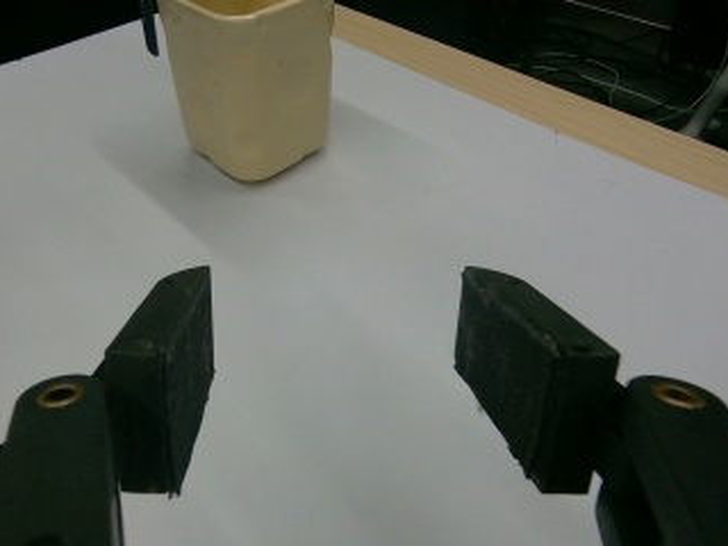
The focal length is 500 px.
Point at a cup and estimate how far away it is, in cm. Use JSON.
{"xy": [251, 51], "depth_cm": 25.4}
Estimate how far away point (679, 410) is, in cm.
6.2
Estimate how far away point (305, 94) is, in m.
0.299
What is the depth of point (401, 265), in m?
0.277
